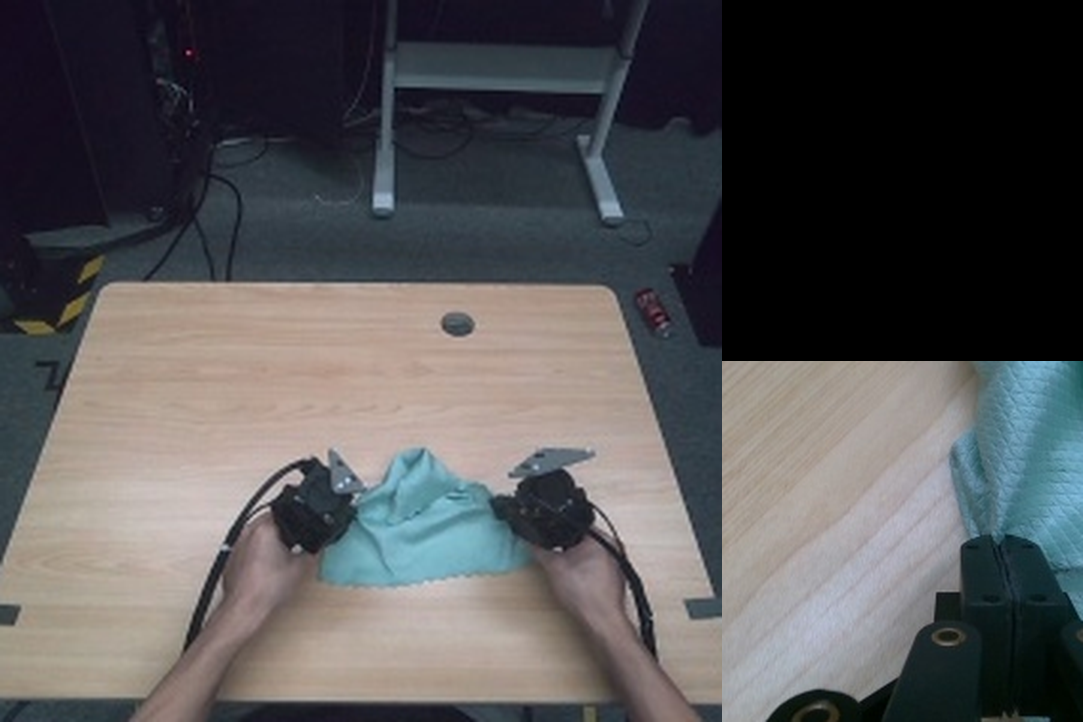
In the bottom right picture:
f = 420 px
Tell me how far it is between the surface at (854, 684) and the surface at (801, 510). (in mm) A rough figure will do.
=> ~55 mm
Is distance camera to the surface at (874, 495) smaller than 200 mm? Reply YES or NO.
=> YES
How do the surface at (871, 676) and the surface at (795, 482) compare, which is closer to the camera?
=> the surface at (871, 676)
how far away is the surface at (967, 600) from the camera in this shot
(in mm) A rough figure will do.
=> ~75 mm
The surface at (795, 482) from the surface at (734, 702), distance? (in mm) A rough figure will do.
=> ~66 mm
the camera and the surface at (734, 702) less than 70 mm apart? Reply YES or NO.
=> NO
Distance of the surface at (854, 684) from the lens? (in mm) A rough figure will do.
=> ~112 mm
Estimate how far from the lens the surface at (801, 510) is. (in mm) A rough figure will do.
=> ~132 mm
